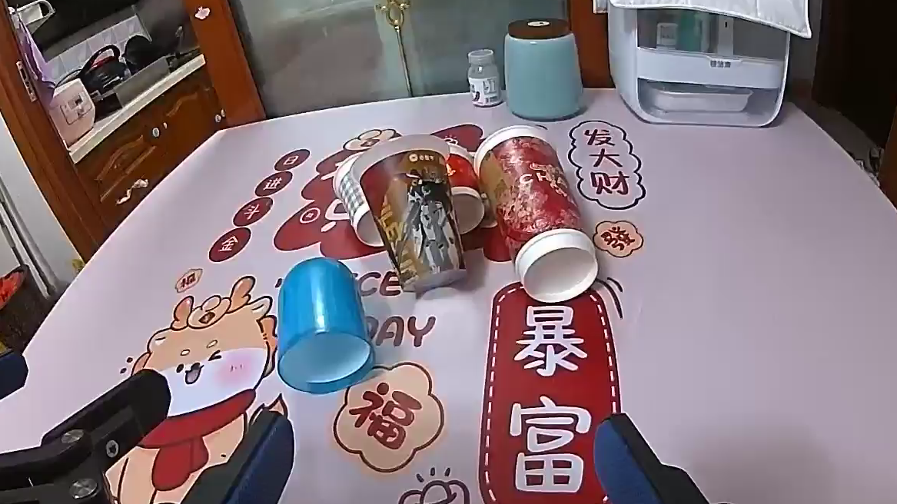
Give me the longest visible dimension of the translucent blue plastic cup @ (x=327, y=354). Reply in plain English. The length of the translucent blue plastic cup @ (x=327, y=354) is about 10.9 cm.
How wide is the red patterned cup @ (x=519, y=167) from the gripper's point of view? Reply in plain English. For the red patterned cup @ (x=519, y=167), the width is 6.7 cm.
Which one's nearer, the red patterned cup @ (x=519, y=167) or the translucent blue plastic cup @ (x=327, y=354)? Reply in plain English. Between the red patterned cup @ (x=519, y=167) and the translucent blue plastic cup @ (x=327, y=354), the lens is nearest to the translucent blue plastic cup.
